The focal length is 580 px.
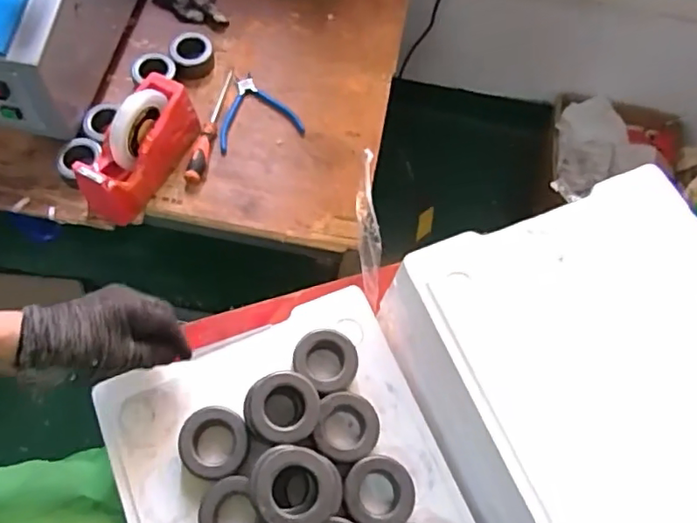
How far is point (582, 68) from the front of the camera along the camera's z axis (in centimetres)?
150.8

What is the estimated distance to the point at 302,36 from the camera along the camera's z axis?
3.145 ft

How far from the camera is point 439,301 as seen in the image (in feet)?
1.71

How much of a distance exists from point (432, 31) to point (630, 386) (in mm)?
1121

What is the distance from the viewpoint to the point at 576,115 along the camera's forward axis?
4.966 ft

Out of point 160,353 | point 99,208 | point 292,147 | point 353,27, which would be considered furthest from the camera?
point 353,27

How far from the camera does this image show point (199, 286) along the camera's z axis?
4.927 feet

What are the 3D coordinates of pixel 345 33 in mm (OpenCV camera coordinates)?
(-7, -384, 973)

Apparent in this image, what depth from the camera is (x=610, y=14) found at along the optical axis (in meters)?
1.37

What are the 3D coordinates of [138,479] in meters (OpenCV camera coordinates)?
(-0.189, 0.197, 0.507)

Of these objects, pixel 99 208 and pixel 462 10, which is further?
pixel 462 10

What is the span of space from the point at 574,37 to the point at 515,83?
0.18m

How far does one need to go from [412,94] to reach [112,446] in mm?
1298

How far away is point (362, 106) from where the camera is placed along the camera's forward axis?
36.18 inches

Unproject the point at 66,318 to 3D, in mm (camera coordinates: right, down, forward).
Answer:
(-223, 45, 439)

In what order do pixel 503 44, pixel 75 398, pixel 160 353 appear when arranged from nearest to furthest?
pixel 160 353, pixel 75 398, pixel 503 44

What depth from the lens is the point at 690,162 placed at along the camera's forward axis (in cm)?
150.1

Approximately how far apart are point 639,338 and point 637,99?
1200 mm

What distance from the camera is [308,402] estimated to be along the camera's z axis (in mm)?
491

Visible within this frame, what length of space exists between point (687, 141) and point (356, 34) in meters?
1.01

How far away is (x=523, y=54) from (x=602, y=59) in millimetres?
191

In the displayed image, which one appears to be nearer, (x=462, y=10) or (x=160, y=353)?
(x=160, y=353)
